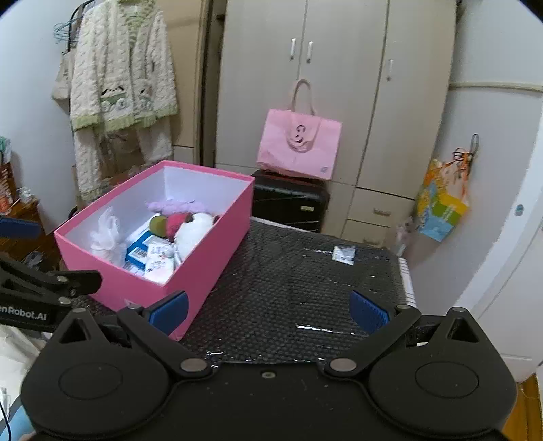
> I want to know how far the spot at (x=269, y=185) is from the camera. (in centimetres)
101.7 cm
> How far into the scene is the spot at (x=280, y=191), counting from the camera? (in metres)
1.006 m
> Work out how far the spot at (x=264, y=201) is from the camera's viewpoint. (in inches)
40.7 in
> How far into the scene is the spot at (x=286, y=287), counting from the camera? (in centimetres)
39.2 cm
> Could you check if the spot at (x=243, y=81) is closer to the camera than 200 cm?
yes
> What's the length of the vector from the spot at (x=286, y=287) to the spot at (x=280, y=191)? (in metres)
0.668 m
